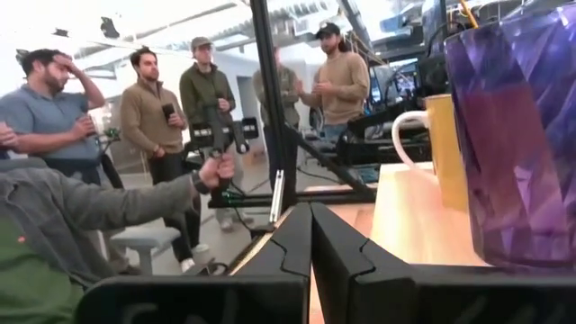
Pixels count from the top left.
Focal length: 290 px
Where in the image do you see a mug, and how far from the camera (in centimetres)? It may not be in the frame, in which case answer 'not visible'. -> (440, 148), 30.3 cm
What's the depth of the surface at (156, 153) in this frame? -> 215.3 cm.
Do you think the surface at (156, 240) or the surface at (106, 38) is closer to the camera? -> The surface at (156, 240).
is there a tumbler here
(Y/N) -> Y.
